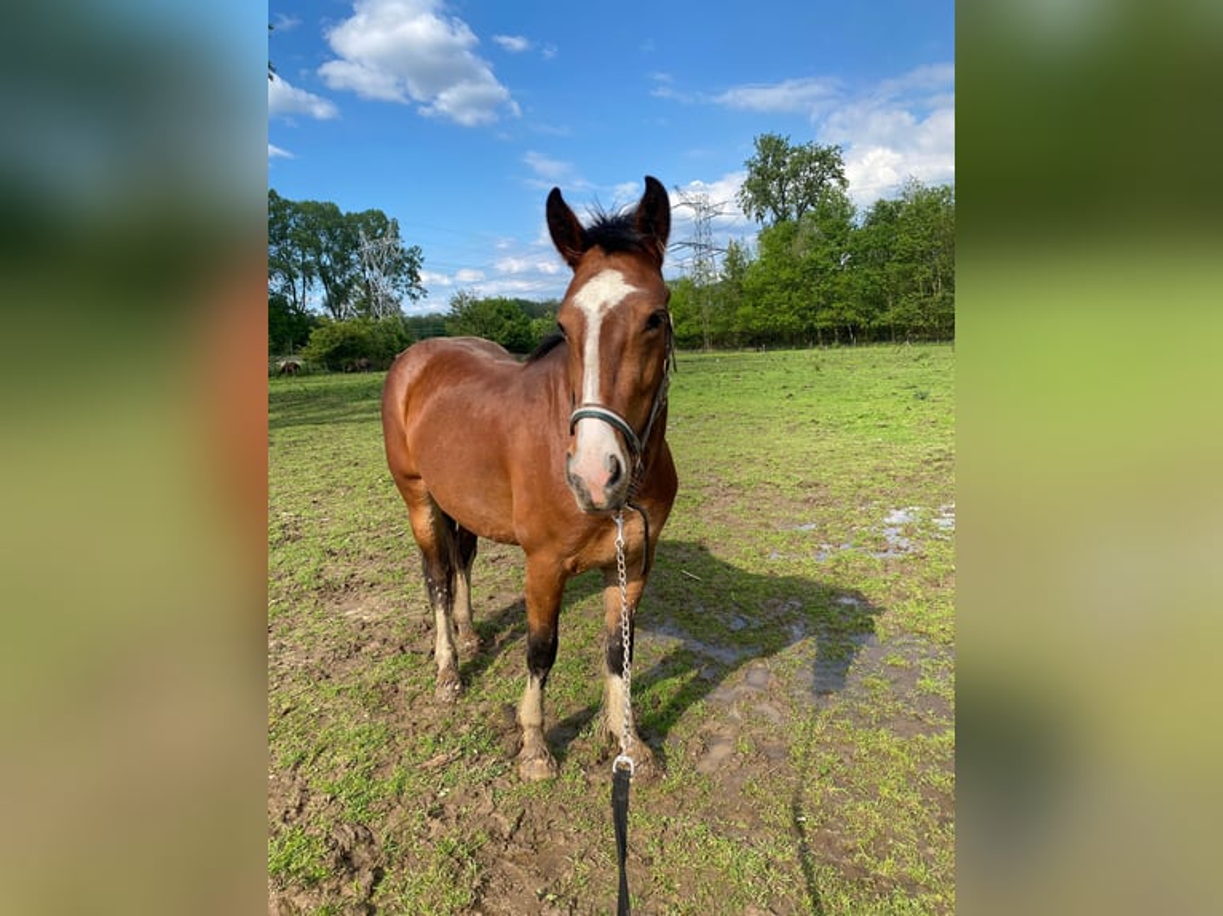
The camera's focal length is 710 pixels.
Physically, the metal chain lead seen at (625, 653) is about 0.59 m in length.
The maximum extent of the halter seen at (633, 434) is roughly 0.55 m.
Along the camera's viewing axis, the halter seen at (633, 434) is 1.51 m out.
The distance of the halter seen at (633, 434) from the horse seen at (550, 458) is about 0.50 m.
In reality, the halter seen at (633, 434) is 0.17 m wide.
